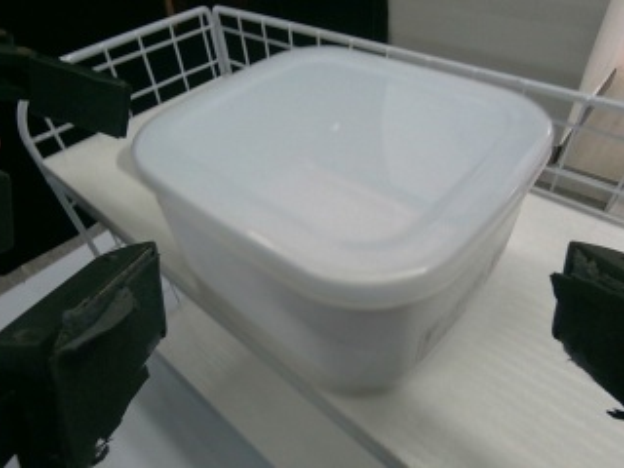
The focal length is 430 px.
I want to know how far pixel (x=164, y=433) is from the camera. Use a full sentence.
Relative to the camera, pixel (x=164, y=433) sits at a depth of 13.4 inches.
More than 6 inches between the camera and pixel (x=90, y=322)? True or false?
false
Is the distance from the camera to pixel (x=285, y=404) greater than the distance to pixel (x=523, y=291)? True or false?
true
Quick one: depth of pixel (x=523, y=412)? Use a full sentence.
Pixel (x=523, y=412) appears at a camera distance of 5.3 inches.
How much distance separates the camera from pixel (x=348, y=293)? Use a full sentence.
The camera is separated from pixel (x=348, y=293) by 4.0 inches.
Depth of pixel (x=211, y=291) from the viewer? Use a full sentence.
The distance between the camera and pixel (x=211, y=291) comes out to 7.1 inches.
